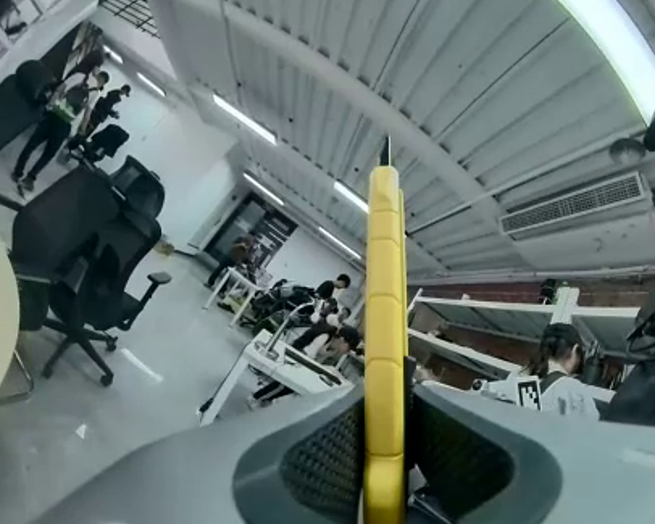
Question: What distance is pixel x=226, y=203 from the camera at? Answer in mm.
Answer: Its depth is about 5658 millimetres.

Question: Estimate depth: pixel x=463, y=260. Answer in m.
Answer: The camera is 3.353 metres from pixel x=463, y=260.

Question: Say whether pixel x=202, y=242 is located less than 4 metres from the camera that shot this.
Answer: No.

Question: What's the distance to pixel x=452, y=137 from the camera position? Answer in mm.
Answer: Estimated at 1777 millimetres.

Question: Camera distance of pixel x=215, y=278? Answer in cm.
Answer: Depth: 522.8 centimetres.

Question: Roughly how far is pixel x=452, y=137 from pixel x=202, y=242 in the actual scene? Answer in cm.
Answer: My estimate is 564.3 centimetres.

